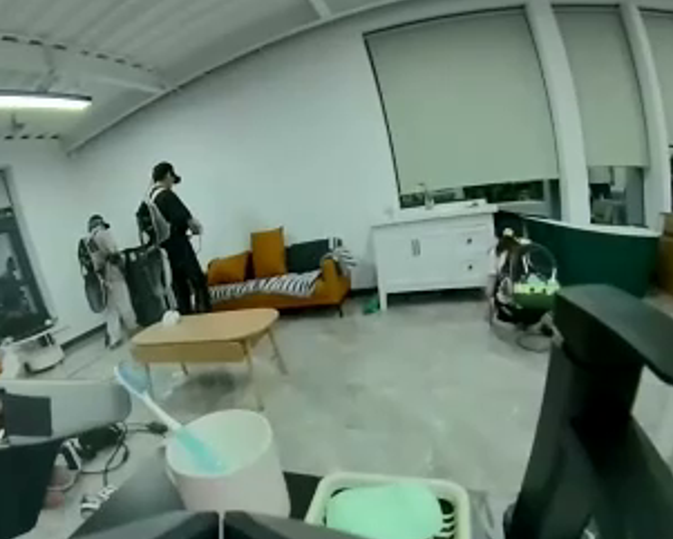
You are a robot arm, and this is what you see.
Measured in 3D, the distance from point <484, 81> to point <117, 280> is 4.29 m.
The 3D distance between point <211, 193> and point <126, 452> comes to 3.13 m.
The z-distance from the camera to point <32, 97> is 1.98 m.
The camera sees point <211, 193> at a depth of 3.81 m.
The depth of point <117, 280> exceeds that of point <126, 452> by 1.98 m.
